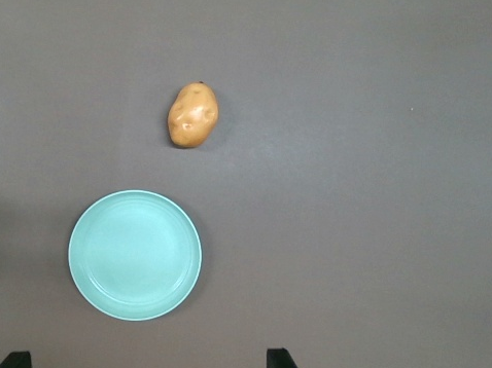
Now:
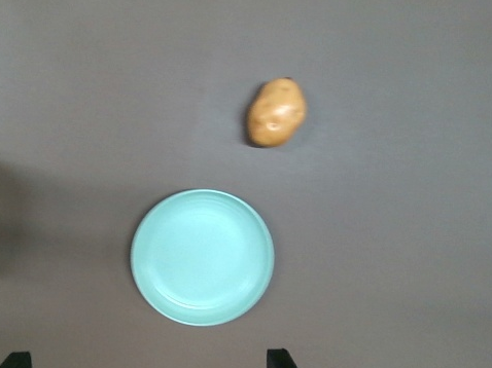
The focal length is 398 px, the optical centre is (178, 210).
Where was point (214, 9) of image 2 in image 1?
[131, 25]
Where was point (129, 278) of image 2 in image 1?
[68, 278]
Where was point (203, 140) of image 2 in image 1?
[130, 145]
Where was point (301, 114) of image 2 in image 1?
[213, 114]
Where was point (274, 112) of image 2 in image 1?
[187, 114]
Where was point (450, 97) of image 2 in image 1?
[357, 91]
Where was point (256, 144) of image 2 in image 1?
[178, 145]
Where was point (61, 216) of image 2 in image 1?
[2, 223]
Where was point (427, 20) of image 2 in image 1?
[328, 23]
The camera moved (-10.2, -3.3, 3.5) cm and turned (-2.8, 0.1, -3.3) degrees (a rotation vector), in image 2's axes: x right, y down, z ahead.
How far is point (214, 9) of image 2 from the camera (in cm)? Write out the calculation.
Match in image 1: (131, 25)
Lens distortion: small
Without the rotation = (131, 25) rotated by (2.8, -0.1, 3.3) degrees = (141, -2)
Disparity in x = 141 - 214 = -73 px
Pixels from centre = 141 - 178 = -37 px
Depth = (focal length · move right - pixels from centre · move ahead) / disparity = (398 · (-10.2) - (-37) · 3.5) / (-73) = (-4059.6 - (-129.5)) / (-73) = -3930.1 / (-73) = 53.8 cm
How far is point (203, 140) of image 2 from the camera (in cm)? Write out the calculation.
Match in image 1: (130, 145)
Lens distortion: small
Without the rotation = (130, 145) rotated by (2.8, -0.1, 3.3) degrees = (133, 122)
Disparity in x = 133 - 203 = -70 px
Pixels from centre = 133 - 178 = -45 px
Depth = (focal length · move right - pixels from centre · move ahead) / disparity = (398 · (-10.2) - (-45) · 3.5) / (-70) = (-4059.6 - (-157.5)) / (-70) = -3902.1 / (-70) = 55.7 cm
